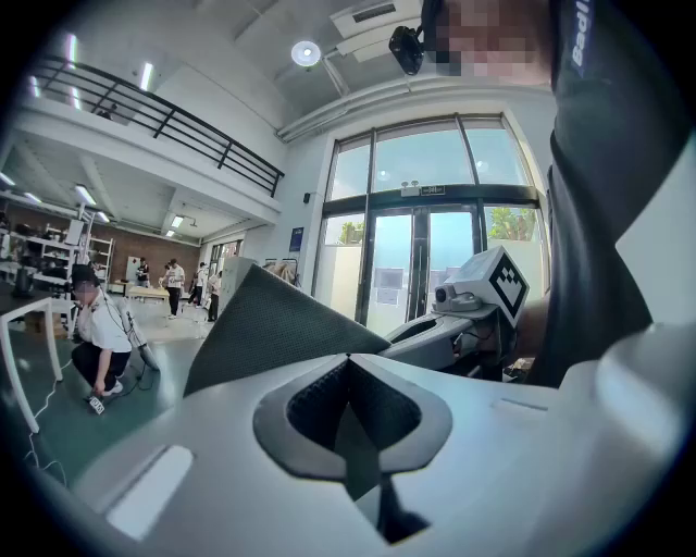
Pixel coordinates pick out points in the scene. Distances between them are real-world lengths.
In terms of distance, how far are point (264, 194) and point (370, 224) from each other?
2.094 m

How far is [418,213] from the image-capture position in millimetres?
2155

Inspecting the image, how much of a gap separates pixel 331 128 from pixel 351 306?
362.9 cm

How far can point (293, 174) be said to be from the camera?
3.117 metres

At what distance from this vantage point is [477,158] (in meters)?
1.730

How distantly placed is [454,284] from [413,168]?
2.824m

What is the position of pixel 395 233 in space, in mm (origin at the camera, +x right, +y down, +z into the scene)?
(680, -623, 2296)

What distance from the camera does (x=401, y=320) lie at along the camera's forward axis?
2126 millimetres

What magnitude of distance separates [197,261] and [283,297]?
294.19 inches

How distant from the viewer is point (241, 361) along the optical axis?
0.373 feet

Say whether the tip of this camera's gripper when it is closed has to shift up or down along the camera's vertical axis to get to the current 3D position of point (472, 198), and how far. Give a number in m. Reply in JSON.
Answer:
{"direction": "up", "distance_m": 1.098}

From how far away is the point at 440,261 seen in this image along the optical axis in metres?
1.963

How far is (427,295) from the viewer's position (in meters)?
1.997

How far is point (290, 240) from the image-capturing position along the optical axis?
9.426 ft

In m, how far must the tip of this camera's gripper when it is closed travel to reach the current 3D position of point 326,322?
0.044

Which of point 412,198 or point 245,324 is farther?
point 412,198

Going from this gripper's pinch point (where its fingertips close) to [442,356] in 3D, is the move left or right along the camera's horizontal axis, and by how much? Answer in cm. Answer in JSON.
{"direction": "right", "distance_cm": 7.8}

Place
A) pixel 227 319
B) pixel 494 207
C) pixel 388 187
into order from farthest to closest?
pixel 388 187, pixel 494 207, pixel 227 319

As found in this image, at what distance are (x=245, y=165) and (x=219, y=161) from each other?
543 mm

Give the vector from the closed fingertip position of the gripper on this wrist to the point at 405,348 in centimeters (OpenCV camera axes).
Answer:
(4.3, 1.1, 2.6)

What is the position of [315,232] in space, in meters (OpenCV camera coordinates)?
(-0.571, -0.780, 2.830)

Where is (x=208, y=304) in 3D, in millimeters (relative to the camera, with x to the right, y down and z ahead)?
(-4091, 813, 3941)

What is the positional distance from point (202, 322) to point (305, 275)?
131.90 inches

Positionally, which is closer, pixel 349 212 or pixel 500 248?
pixel 500 248

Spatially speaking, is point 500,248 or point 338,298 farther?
point 338,298

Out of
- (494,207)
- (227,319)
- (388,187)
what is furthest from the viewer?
(388,187)

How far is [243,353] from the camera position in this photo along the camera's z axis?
0.380ft
